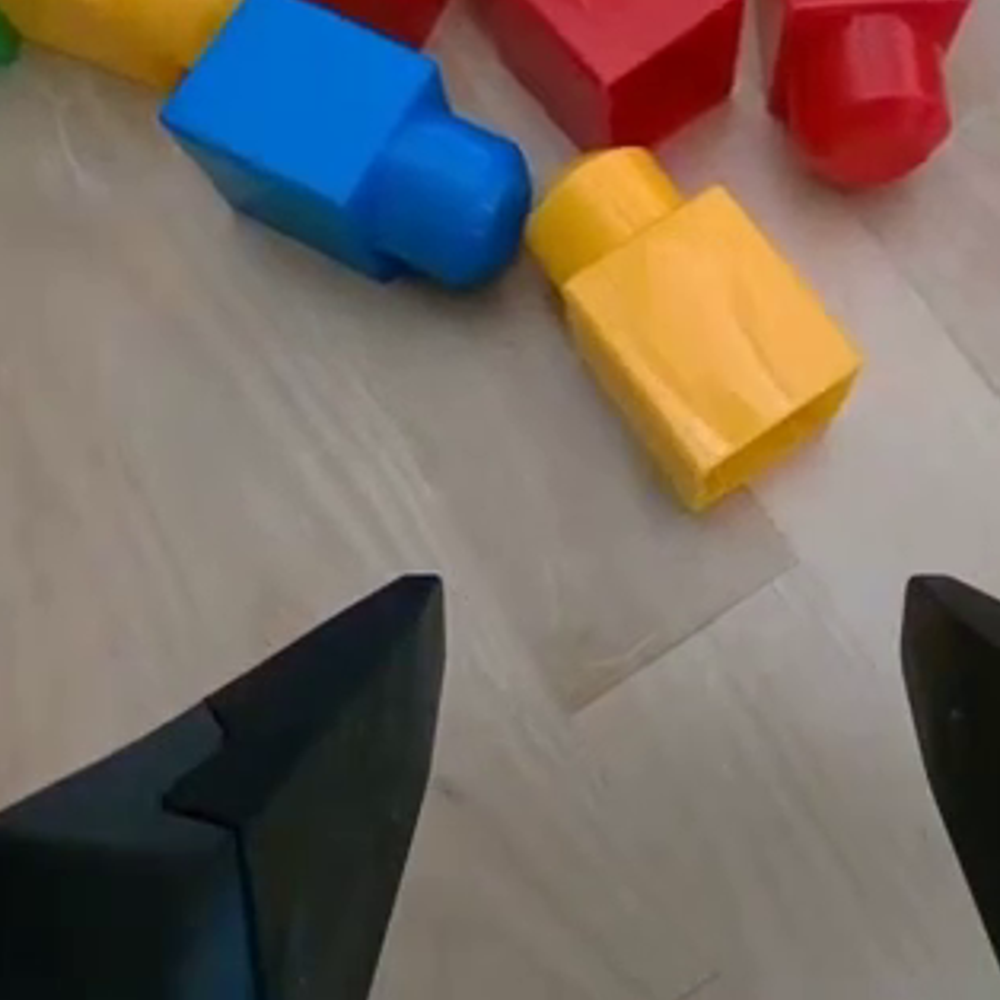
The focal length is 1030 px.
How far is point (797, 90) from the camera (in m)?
0.181
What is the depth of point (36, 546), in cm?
18.8
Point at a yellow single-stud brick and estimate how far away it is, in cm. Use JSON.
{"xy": [721, 355], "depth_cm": 15.7}
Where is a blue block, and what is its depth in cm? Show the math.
Pixel: (326, 138)
Edges: (198, 63), (521, 230)
Apparent span = √((521 - 198)² + (230 - 63)²) = 364 px
Real span ≈ 6.2 cm
Depth = focal length · real span / apparent span = 1030 · 6.2 / 364 = 17.5 cm
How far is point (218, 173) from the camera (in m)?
0.185
